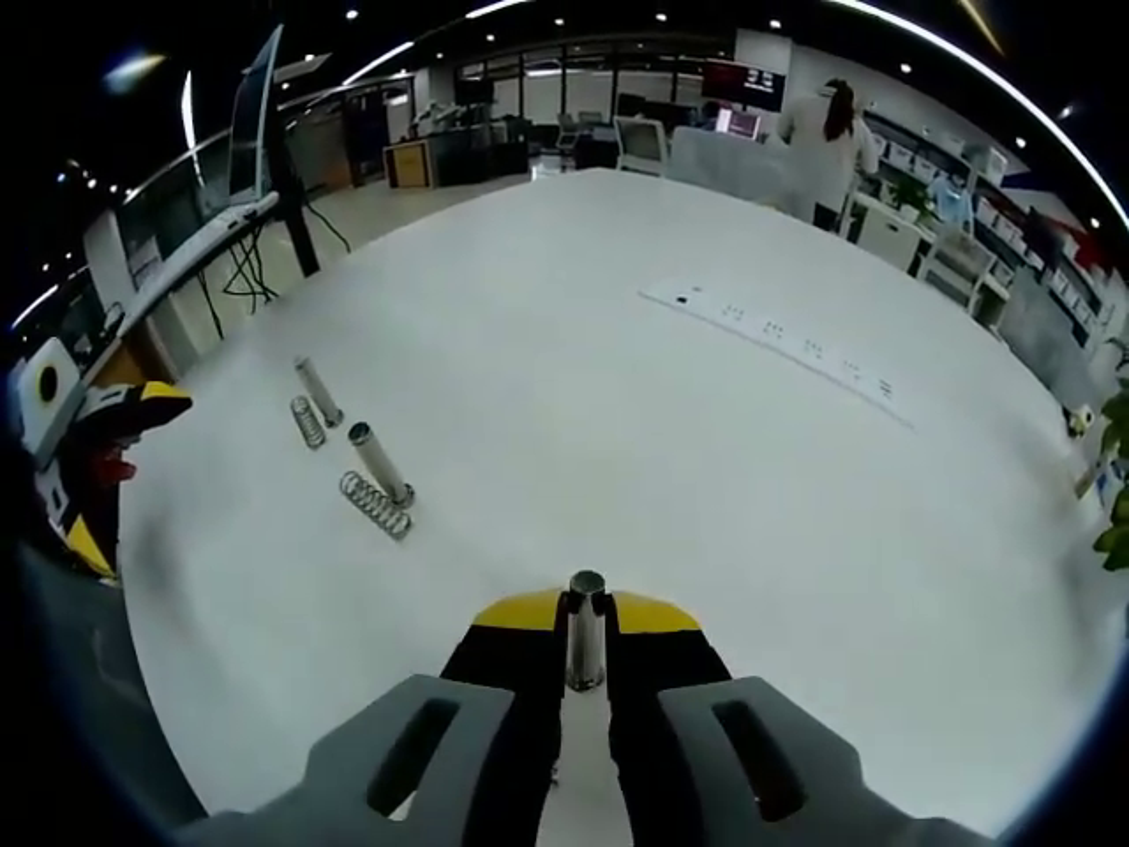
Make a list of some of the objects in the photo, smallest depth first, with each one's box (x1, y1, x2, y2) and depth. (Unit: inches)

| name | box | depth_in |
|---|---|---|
| metal spring | [339, 471, 411, 540] | 7.5 |
| metal spring | [291, 395, 326, 450] | 8.6 |
| white office chair | [616, 116, 669, 176] | 72.6 |
| wooden cabinet | [385, 139, 434, 189] | 147.3 |
| white office chair | [556, 113, 580, 159] | 167.3 |

